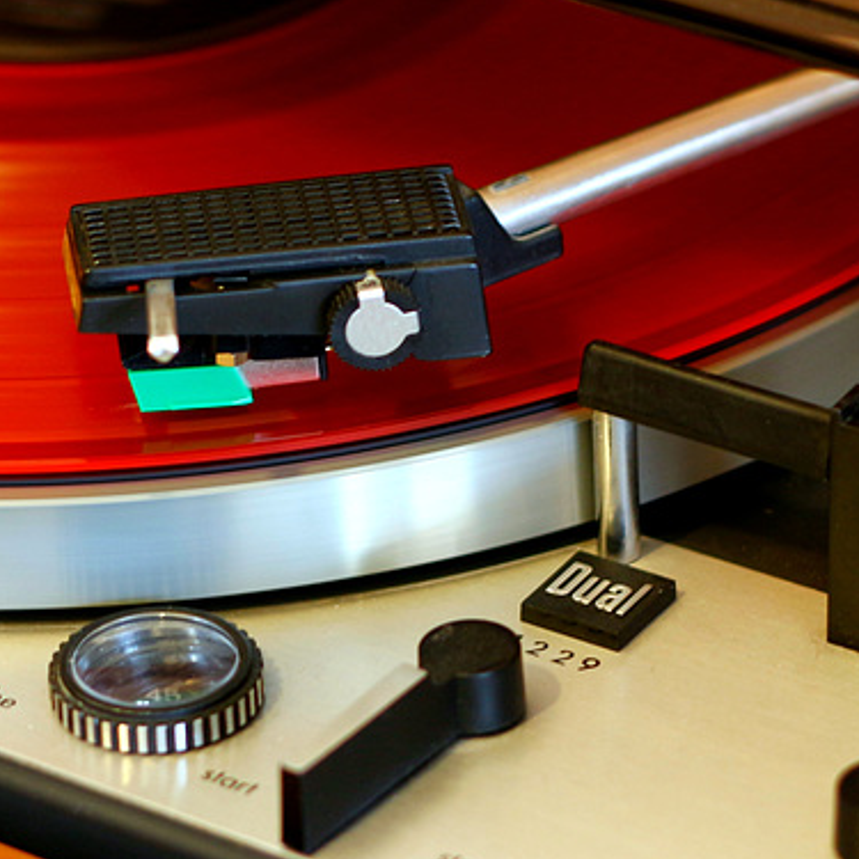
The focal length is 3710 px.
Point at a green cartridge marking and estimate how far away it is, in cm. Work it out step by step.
Position in the image: (191, 388)
Edge pixels: (134, 388), (248, 388)
Span in pixels = 248 - 134 = 114 px
Actual span ≈ 1.5 cm
Distance from the camera = focal length · actual span / span in pixels = 3710 · 1.5 / 114 = 48.8 cm
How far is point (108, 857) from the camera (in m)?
0.456
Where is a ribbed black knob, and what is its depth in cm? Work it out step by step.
Position in the image: (156, 681)
Edge pixels: (51, 686), (262, 676)
Span in pixels = √((262 - 51)² + (686 - 676)²) = 211 px
Actual span ≈ 2.7 cm
Distance from the camera = focal length · actual span / span in pixels = 3710 · 2.7 / 211 = 47.5 cm
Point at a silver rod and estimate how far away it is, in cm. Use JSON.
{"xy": [672, 147], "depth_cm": 50.5}
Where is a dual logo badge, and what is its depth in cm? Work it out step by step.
Position in the image: (599, 601)
Edge pixels: (521, 605), (674, 596)
Span in pixels = √((674 - 521)² + (605 - 596)²) = 153 px
Actual span ≈ 2.0 cm
Distance from the camera = focal length · actual span / span in pixels = 3710 · 2.0 / 153 = 48.5 cm
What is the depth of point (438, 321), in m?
0.481
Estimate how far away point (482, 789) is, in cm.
45.3
